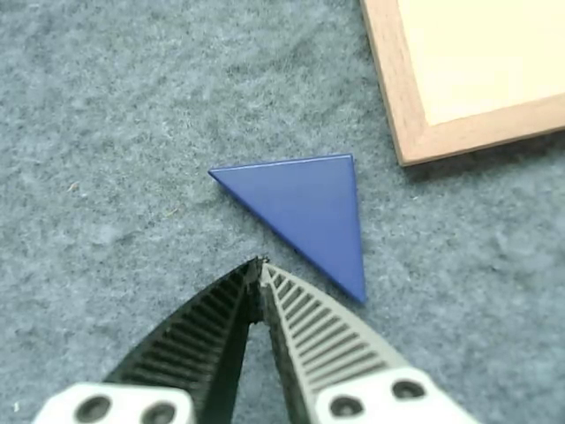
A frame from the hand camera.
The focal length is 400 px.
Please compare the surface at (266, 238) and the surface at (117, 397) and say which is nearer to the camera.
surface at (117, 397)
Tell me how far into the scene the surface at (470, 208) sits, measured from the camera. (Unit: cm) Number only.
12.4
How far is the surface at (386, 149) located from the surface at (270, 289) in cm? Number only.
5.8
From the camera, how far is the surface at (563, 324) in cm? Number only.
11.6
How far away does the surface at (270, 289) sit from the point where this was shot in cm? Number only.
11.1
